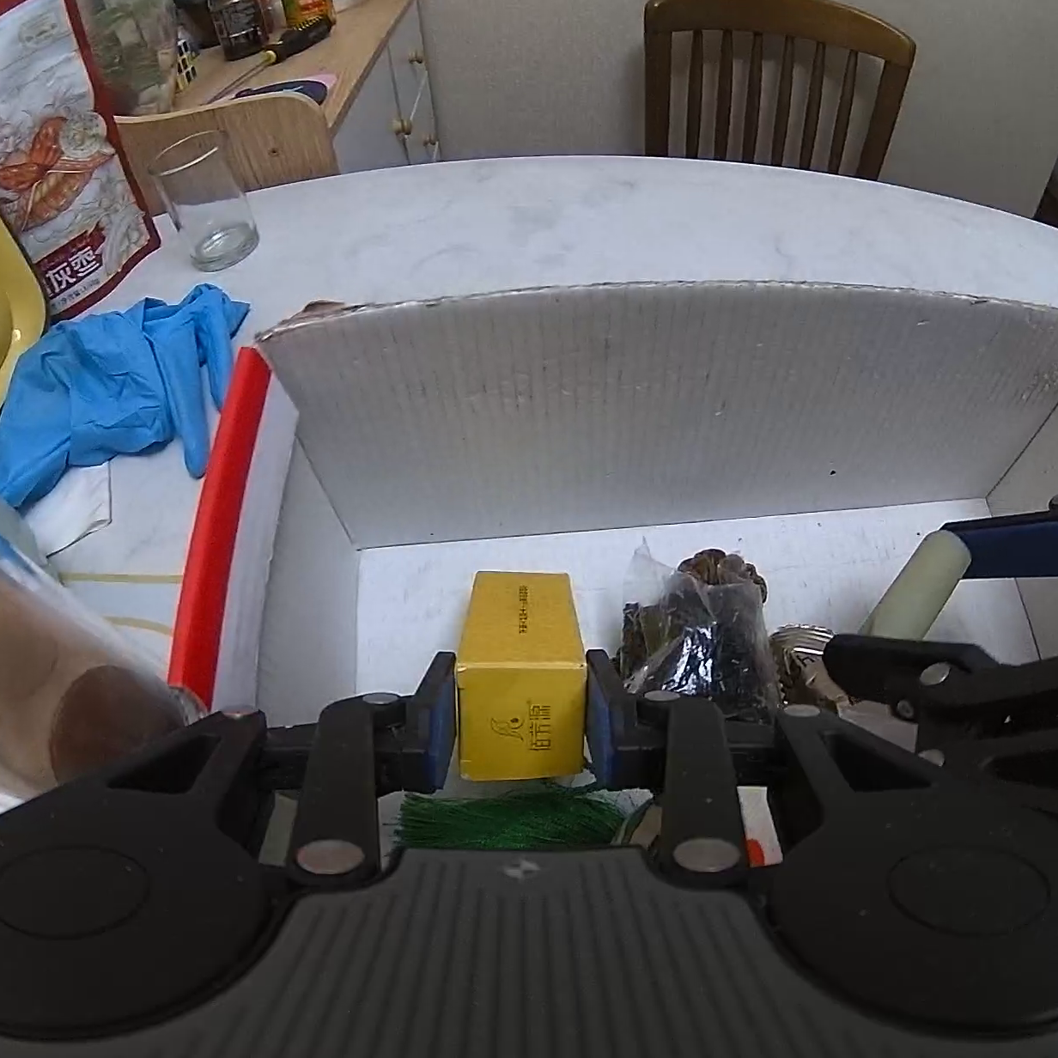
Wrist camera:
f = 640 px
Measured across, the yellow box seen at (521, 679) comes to 0.027 m.
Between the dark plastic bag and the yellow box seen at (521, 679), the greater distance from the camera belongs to the dark plastic bag.
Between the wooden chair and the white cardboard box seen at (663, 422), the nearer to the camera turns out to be the white cardboard box.
